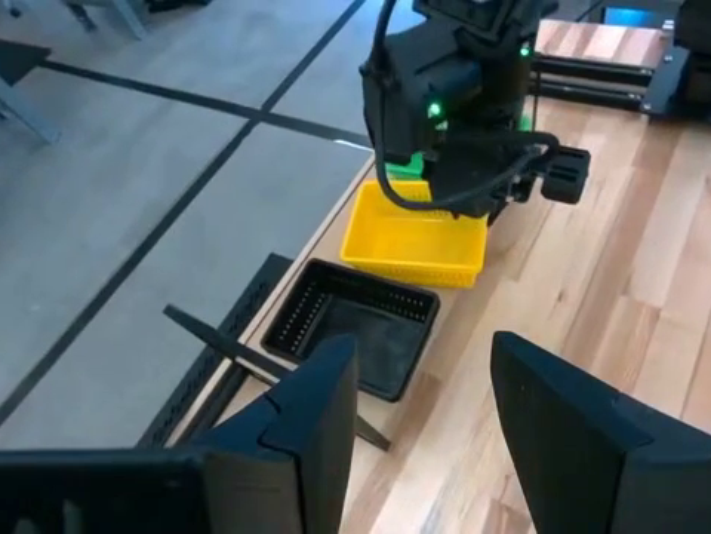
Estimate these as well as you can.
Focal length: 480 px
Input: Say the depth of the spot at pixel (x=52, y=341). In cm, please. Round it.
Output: 195 cm
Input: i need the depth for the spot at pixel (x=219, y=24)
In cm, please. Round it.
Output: 307 cm
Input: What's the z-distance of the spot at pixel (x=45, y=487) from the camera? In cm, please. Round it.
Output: 4 cm
